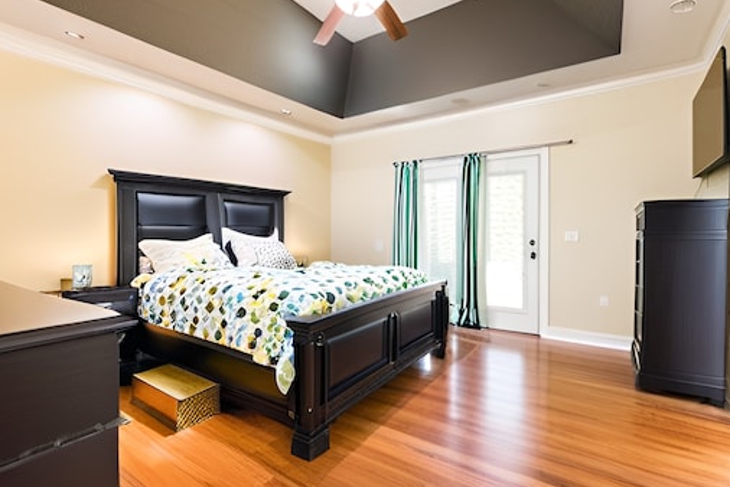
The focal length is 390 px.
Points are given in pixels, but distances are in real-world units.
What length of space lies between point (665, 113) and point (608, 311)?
6.39 ft

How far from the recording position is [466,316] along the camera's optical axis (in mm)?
4756

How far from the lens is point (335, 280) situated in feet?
8.57

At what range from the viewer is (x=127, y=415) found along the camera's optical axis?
2.45 meters

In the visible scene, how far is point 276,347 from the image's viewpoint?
2.11 m

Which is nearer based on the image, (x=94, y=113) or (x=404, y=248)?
(x=94, y=113)

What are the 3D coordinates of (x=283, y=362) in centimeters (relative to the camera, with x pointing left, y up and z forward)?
(43, -62, 203)

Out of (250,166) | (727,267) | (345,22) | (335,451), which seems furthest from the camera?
(250,166)

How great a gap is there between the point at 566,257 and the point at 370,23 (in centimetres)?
320

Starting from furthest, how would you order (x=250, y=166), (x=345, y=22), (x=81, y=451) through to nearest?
1. (x=250, y=166)
2. (x=345, y=22)
3. (x=81, y=451)

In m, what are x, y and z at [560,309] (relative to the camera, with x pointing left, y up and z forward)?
(-2.04, -0.69, 4.34)

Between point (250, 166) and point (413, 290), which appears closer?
point (413, 290)

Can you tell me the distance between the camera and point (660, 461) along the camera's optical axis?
7.06 feet

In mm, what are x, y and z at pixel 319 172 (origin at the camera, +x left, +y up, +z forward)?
(696, 1062, 5711)

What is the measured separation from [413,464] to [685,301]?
2.23 meters

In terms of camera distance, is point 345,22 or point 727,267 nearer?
point 727,267

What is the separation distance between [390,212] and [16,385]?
193 inches

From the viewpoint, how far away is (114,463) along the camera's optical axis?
87cm

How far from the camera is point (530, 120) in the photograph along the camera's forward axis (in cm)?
445

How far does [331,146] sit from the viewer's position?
592 centimetres

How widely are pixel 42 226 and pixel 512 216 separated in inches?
180

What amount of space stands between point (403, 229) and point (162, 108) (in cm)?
314

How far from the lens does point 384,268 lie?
3316 mm
